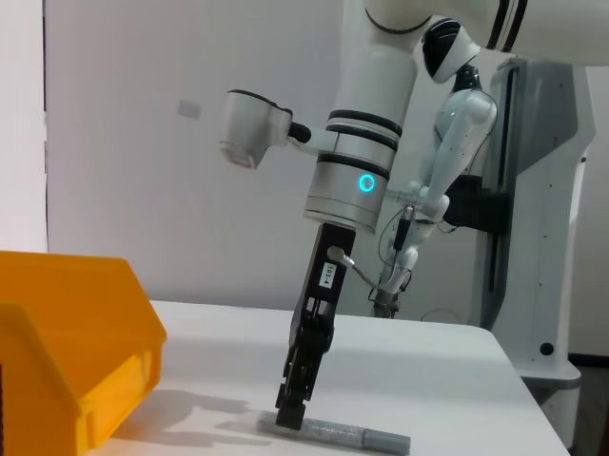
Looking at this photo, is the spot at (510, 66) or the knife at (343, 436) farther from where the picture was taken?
spot at (510, 66)

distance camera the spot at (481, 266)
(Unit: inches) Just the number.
75.8

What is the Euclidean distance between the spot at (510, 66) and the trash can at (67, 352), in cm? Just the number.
189.4

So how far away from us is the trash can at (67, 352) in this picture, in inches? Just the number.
17.7

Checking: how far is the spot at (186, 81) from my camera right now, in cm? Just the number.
77.6

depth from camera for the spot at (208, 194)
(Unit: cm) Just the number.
79.2

